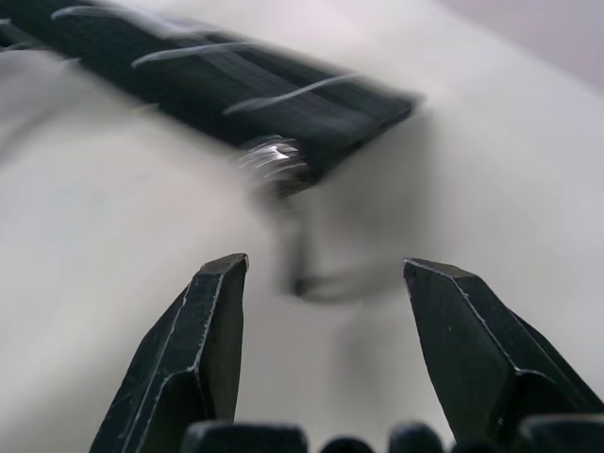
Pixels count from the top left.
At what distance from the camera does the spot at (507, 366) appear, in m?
Close to 0.060 m.
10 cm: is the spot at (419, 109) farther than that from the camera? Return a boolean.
true
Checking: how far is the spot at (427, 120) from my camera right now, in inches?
I'd say 8.2 in.
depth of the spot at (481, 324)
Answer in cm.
Looks like 6.6 cm.
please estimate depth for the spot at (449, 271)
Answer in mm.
Its depth is about 84 mm.
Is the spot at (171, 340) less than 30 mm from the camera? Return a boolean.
false
